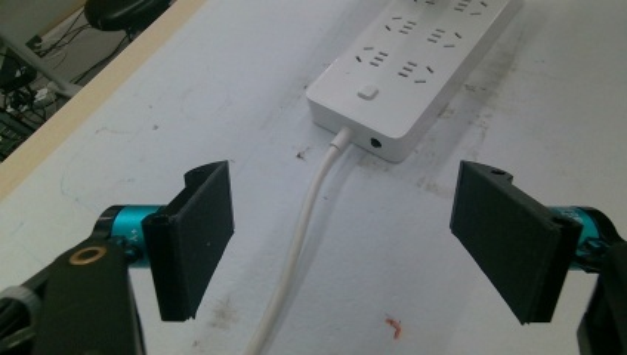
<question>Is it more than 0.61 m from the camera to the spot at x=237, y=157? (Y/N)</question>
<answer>N</answer>
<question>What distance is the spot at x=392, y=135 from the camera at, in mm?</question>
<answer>211</answer>
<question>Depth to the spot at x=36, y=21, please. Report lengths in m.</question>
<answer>1.417</answer>
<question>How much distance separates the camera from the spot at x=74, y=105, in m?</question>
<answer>0.379</answer>
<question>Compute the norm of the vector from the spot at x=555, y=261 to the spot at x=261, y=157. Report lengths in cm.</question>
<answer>21.7</answer>
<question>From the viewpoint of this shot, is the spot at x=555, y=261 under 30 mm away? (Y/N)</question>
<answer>N</answer>
